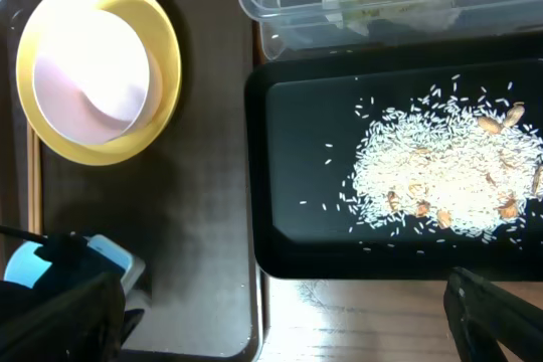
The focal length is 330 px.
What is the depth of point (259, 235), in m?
0.308
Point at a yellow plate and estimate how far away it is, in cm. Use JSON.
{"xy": [158, 30], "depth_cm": 31.3}
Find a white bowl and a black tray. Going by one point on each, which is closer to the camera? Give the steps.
White bowl: pixel (96, 71), depth ≈ 33.7 cm
Black tray: pixel (304, 94), depth ≈ 30.6 cm
Compare the depths: 30.6 < 33.7
Closer: black tray
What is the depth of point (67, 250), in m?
0.250
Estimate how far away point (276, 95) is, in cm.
31.1
